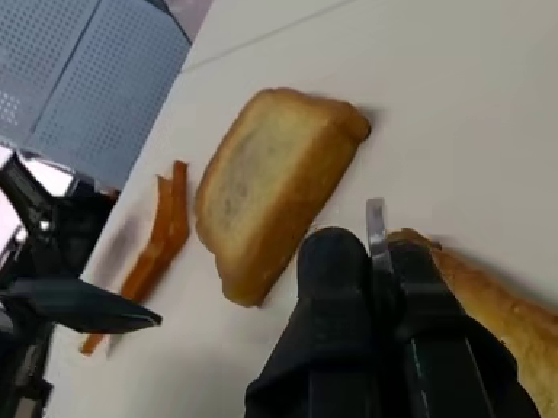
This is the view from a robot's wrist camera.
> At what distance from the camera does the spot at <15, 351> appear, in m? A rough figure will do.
0.23 meters
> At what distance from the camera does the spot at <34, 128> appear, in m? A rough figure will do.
1.33 meters
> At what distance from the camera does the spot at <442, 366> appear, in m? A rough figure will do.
0.06 meters
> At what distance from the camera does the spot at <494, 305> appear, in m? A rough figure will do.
0.16 meters
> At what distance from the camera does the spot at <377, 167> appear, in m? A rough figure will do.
0.30 meters
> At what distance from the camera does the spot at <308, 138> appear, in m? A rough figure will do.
0.30 meters
